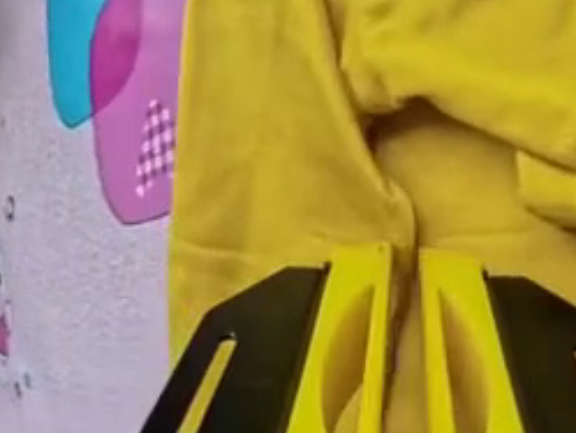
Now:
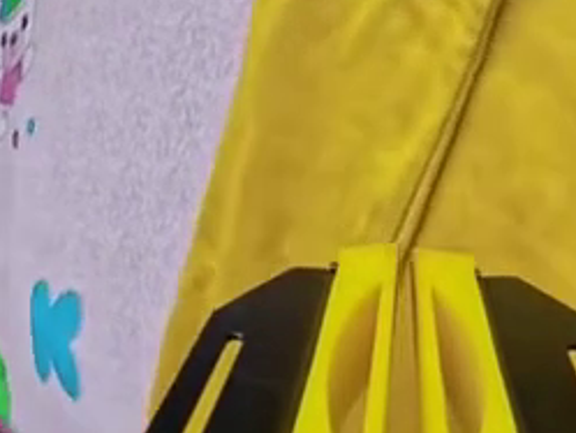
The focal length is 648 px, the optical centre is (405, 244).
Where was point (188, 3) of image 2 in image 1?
[125, 295]
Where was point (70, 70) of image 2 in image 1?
[47, 337]
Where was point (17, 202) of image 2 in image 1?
out of view
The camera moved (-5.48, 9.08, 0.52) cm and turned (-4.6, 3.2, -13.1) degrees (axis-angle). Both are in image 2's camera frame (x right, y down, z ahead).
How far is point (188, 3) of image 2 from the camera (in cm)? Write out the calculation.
Match in image 1: (125, 295)
Lens distortion: too large to triangulate
Estimated depth ~ 31.7 cm
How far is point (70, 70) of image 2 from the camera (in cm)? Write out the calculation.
Match in image 1: (47, 337)
Lens distortion: too large to triangulate
Estimated depth ~ 40.5 cm
